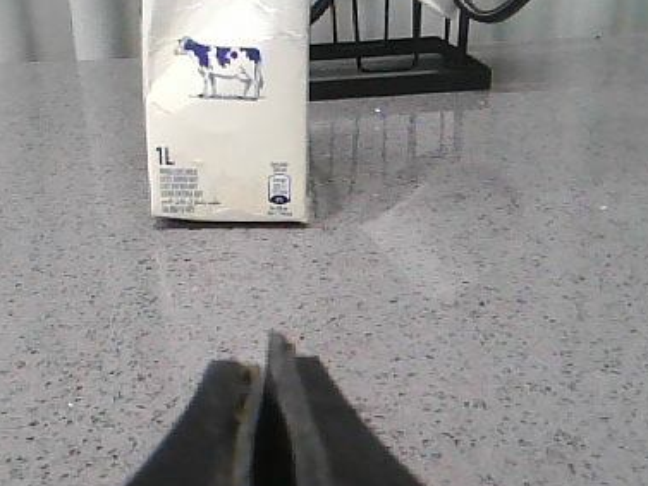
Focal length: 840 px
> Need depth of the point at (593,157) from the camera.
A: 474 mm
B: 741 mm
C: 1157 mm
A: 474 mm
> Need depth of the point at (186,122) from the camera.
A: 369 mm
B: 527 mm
A: 369 mm
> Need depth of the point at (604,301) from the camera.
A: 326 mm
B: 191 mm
A: 326 mm
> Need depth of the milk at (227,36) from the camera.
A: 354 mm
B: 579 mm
A: 354 mm
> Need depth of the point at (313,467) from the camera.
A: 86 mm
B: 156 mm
A: 86 mm
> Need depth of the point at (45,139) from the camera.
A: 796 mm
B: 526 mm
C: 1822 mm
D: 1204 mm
B: 526 mm
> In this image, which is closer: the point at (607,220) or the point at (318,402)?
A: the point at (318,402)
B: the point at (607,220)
A: the point at (318,402)
